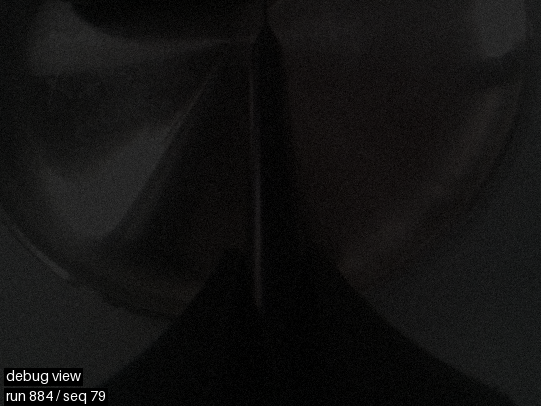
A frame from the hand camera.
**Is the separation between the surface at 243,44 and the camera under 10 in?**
yes

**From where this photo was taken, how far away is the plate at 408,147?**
7.6 in

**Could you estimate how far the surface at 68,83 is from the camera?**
7.8 in

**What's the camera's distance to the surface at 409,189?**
7.5 in

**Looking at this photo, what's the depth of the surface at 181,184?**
7.4 in

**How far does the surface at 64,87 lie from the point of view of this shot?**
7.8 in

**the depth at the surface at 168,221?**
7.4 in

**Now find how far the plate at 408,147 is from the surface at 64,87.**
6.3 in

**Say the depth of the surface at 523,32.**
7.9 in

